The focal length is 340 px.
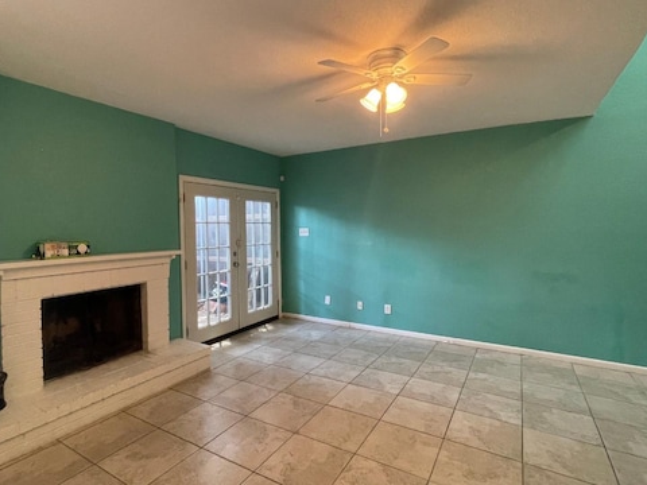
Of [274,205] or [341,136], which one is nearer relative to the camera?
[341,136]

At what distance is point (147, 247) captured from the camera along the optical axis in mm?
3293

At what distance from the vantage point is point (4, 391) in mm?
2189

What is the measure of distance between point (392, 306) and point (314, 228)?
62.1 inches

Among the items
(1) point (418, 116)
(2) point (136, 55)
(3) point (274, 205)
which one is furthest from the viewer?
(3) point (274, 205)

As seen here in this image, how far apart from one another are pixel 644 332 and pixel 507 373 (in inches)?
53.0

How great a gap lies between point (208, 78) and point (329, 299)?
3392 millimetres

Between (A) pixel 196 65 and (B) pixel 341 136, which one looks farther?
(B) pixel 341 136

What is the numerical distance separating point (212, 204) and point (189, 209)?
0.37m

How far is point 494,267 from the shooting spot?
3.98 m

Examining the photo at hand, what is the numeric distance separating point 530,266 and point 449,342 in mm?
1263

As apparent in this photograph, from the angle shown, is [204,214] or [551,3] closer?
[551,3]

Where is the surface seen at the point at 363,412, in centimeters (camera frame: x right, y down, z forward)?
(30, 132, 263)

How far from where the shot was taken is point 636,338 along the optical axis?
11.3 feet

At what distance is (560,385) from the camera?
315 centimetres

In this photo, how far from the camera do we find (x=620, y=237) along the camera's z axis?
3464 millimetres

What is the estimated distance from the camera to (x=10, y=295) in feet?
7.26

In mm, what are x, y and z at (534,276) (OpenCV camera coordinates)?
(2269, 374, 3813)

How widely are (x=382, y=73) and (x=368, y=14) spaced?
475 millimetres

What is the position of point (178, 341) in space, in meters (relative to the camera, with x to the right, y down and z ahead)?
(-1.55, 1.05, 3.47)

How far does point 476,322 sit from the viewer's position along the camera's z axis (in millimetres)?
4092

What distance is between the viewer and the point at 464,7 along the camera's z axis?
1717 millimetres

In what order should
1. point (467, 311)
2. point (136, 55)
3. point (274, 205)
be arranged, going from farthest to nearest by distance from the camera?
point (274, 205) → point (467, 311) → point (136, 55)
